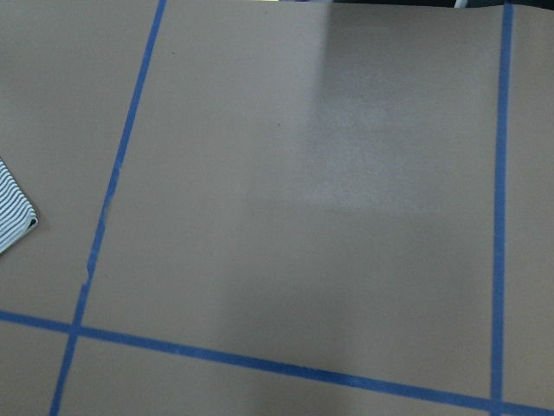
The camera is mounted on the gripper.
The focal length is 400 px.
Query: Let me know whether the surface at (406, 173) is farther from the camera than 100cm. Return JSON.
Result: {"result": false}
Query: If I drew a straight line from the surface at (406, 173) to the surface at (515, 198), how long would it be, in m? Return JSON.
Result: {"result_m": 0.104}
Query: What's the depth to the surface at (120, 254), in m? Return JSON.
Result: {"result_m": 0.423}
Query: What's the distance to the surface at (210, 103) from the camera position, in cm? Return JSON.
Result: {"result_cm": 45.5}
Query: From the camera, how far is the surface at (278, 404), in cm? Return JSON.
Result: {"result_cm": 36.5}
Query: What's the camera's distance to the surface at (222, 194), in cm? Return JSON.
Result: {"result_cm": 42.6}
